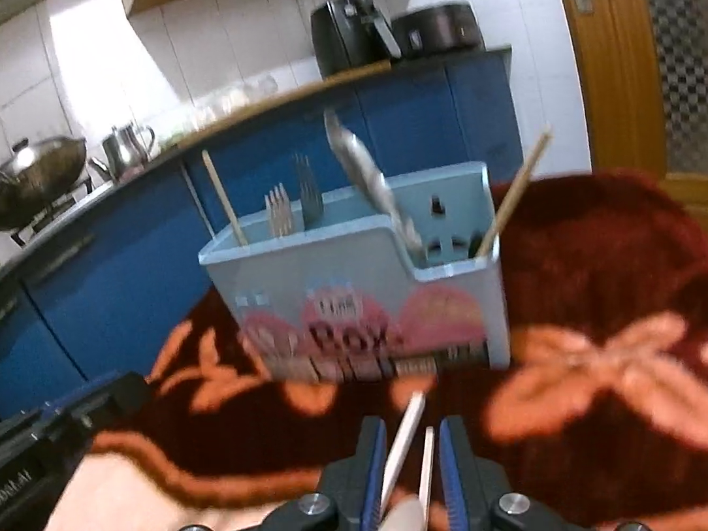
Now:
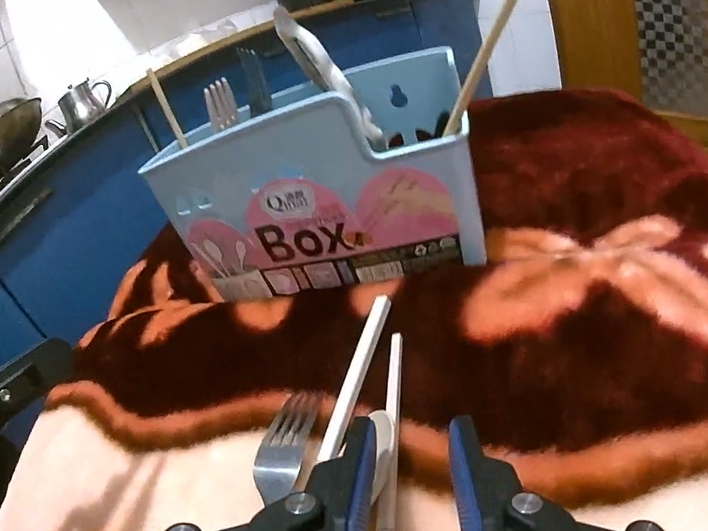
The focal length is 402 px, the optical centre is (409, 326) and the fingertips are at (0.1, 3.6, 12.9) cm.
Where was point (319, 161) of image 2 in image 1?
[368, 275]
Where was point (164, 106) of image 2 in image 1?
[219, 191]
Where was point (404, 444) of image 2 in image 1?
[432, 523]
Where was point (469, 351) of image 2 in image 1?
[490, 448]
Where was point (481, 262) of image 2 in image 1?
[505, 365]
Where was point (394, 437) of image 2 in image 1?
[425, 519]
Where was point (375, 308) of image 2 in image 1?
[412, 405]
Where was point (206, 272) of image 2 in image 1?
[256, 349]
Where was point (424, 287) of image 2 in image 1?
[454, 386]
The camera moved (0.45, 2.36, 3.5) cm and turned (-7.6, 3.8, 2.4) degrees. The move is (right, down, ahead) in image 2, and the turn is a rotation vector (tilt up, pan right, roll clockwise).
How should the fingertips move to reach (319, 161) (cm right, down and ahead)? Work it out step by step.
Same point in image 1: (368, 275)
Lens distortion: too large to triangulate
Estimated depth ≈ 17.7 cm
Right of the camera ≈ -4.3 cm
Down from the camera ≈ -7.9 cm
From the fingertips = (right, down, depth) - fingertips = (-4.3, -7.9, 17.7) - (0.1, 3.6, 12.9) = (-4.4, -11.5, 4.8) cm
Would closing now pinch that exact spot? no
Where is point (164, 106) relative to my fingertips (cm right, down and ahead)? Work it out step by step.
Same point in image 1: (219, 191)
Lens distortion: too large to triangulate
Estimated depth ≈ 20.8 cm
Right of the camera ≈ -16.9 cm
Down from the camera ≈ -15.2 cm
From the fingertips = (right, down, depth) - fingertips = (-16.9, -15.2, 20.8) - (0.1, 3.6, 12.9) = (-17.0, -18.8, 7.9) cm
Would closing now pinch that exact spot? no
